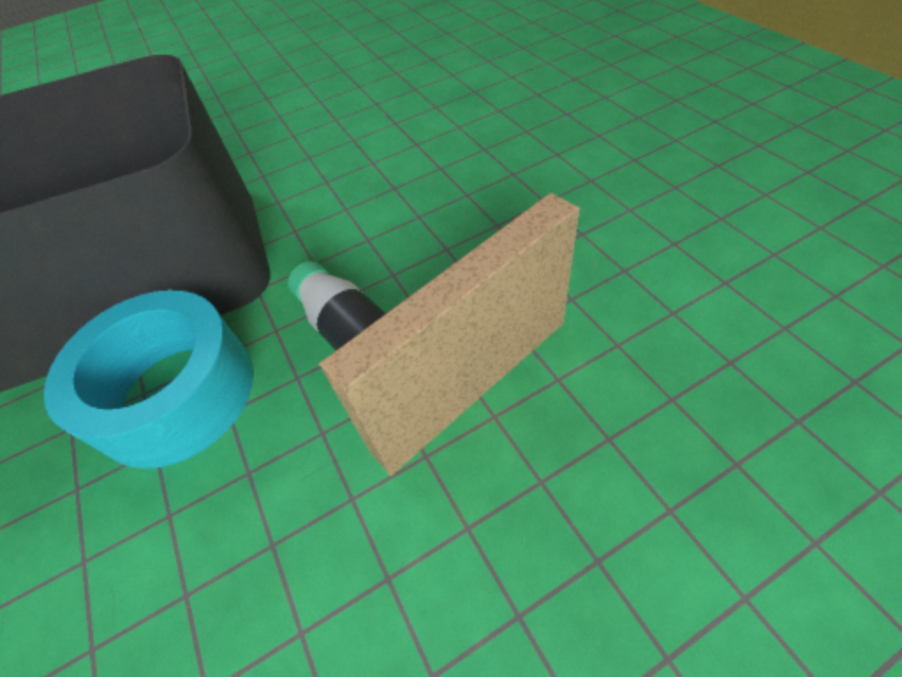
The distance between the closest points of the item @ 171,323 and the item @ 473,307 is 0.100m.
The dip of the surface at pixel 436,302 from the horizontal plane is 1 deg.
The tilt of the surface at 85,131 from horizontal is 90 deg.
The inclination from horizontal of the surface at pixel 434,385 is 90 deg.
